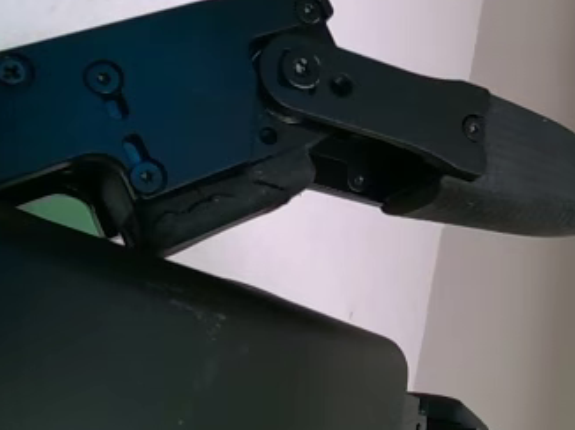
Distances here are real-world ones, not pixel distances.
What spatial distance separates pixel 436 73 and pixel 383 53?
152 mm

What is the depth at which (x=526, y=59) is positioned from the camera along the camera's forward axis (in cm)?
99.7

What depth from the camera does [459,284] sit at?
86.1cm

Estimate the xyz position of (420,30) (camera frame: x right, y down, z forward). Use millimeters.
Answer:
(123, -170, 624)

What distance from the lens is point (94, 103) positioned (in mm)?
81

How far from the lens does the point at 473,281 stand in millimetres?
858

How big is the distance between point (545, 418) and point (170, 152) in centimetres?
79.8

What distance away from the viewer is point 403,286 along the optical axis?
0.642m

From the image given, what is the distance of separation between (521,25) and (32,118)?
1.022 m

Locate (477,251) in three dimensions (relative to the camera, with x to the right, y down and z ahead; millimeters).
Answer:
(242, 46, 872)

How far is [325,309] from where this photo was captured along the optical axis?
0.490m

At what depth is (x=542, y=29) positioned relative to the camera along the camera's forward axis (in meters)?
1.003

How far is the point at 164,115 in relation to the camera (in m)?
0.084

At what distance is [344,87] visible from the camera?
0.301 ft

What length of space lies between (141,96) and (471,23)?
773 mm

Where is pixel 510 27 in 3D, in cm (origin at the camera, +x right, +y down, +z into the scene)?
(32.6, -27.4, 97.4)
